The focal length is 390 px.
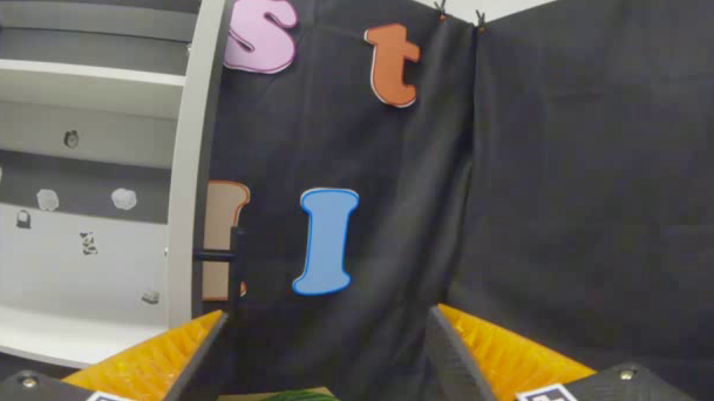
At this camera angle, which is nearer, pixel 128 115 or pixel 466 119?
pixel 128 115

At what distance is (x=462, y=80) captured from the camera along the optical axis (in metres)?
1.078

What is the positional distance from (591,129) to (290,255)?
807 mm

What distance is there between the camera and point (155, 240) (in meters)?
0.652

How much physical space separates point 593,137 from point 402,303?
704 mm

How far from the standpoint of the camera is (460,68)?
1.080 m

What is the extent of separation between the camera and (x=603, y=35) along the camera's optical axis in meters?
0.746

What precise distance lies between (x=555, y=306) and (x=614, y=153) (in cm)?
43.1

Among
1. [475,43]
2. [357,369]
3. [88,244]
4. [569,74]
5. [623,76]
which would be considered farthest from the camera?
[475,43]

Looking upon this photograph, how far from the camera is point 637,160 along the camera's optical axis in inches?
26.88

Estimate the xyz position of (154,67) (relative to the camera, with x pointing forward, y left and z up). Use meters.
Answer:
(0.608, 0.390, 0.284)

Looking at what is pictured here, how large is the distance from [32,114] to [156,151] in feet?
0.933

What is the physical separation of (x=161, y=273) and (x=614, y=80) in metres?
1.135

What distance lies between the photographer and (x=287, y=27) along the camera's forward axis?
2.720ft

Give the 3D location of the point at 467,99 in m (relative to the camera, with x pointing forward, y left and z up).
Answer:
(1.079, -0.343, 0.342)

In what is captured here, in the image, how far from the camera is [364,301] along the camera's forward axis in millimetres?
970

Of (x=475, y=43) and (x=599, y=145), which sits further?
(x=475, y=43)

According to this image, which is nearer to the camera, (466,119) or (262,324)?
(262,324)

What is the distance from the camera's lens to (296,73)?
847mm

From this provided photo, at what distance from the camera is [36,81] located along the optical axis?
0.360 meters

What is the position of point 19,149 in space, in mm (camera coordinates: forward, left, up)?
(504, 645, 87)

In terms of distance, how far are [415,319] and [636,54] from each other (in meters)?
1.001

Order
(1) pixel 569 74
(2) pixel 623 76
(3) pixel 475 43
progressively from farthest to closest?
(3) pixel 475 43 → (1) pixel 569 74 → (2) pixel 623 76
